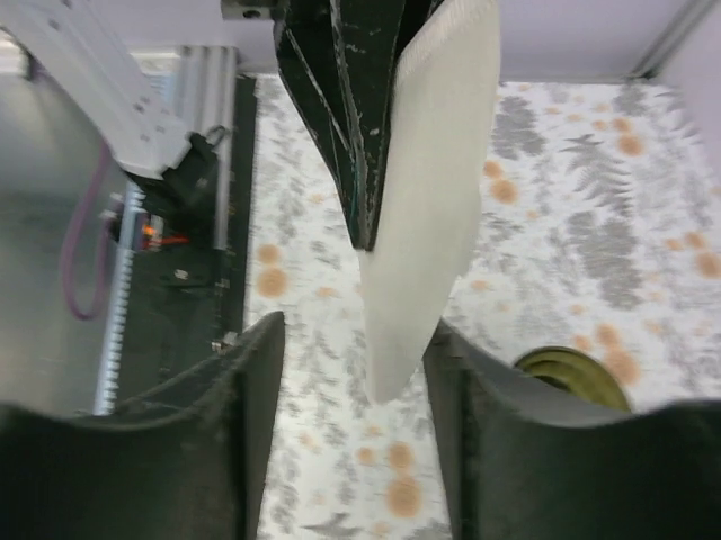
Range to the point at x=256, y=507? No need to be exact.
about 124 mm

camera distance: the point at x=491, y=189 less than the point at x=562, y=363?
no

What's the camera depth reading for the point at x=397, y=106? No need to be exact.
about 125 mm

From this vantage point, how far off is the point at x=304, y=162? No need to be exact.
about 633 mm

Let me know the depth of the point at x=522, y=204. No need to be exact.
about 632 mm

Give me the range from the camera to the point at x=497, y=287. No need to be exact.
about 579 mm

Length of the straight line joining the point at x=256, y=507 and the point at x=522, y=204? No need to be exact.
about 596 mm

